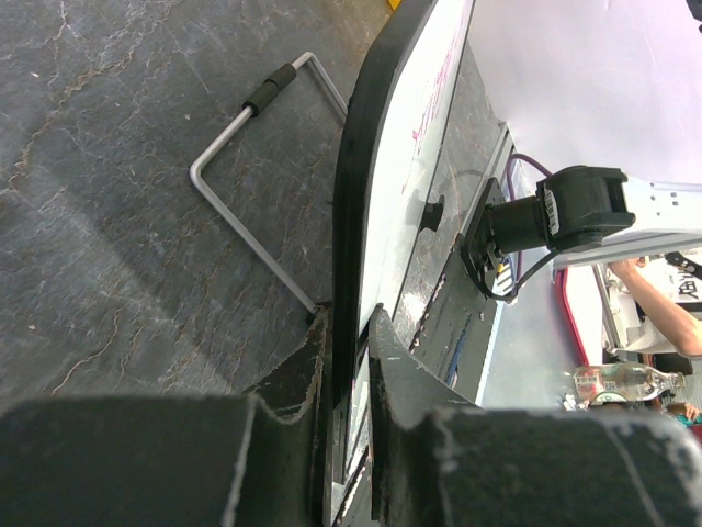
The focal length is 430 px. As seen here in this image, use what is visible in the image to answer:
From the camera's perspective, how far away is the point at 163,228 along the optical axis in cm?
18.8

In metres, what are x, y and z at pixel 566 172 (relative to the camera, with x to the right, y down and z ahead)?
(0.223, -0.098, 0.457)

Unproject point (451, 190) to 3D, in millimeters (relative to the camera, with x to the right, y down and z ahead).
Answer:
(105, -83, 482)

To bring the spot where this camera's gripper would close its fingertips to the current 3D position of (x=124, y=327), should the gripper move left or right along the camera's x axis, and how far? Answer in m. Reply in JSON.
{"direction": "left", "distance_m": 0.088}

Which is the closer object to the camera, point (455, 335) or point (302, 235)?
point (302, 235)

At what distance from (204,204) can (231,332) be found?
63 mm

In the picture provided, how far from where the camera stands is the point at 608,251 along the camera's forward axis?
0.803 m

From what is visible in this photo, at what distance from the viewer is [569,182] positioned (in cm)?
45.3

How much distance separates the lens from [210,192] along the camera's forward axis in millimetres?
209

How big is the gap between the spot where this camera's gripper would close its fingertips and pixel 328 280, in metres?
0.127

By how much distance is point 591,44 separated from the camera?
632 mm

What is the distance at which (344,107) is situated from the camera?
32.3cm

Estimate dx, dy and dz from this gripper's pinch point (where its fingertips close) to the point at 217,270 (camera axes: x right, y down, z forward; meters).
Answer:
(-0.065, -0.017, 0.058)

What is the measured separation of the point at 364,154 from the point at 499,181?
623mm

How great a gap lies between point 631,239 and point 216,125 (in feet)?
2.557

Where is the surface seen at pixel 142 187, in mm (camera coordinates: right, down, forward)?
(-92, -33, 183)

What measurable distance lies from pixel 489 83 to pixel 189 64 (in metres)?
0.616

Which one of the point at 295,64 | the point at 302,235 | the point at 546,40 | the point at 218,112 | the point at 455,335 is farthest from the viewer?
the point at 546,40

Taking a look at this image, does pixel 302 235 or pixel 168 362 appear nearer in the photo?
pixel 168 362

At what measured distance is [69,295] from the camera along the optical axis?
0.153 meters

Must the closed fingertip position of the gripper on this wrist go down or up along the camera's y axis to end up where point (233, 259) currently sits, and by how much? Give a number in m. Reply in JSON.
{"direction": "up", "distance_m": 0.022}

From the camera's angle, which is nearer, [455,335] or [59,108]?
[59,108]

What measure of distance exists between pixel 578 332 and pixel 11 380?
89.9 centimetres

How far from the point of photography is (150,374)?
171mm

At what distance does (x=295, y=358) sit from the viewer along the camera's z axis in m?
0.105

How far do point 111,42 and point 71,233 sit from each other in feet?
0.288

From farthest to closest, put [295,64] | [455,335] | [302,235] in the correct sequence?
[455,335]
[295,64]
[302,235]
